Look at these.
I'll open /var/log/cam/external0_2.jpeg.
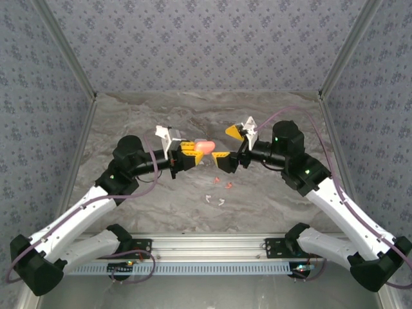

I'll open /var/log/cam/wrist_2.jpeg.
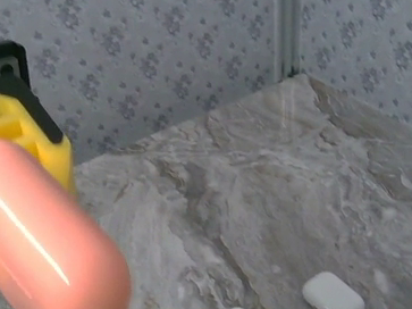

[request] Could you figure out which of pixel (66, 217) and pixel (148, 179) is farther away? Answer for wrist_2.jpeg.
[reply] Pixel (148, 179) sits farther back.
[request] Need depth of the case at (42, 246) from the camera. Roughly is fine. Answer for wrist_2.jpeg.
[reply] Approximately 9 cm.
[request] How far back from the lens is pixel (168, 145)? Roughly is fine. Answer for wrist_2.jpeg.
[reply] I'd say 76 cm.
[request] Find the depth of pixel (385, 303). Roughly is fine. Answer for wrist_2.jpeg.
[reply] I'd say 48 cm.
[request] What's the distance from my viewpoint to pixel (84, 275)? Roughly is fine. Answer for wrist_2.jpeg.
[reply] That's 9 cm.
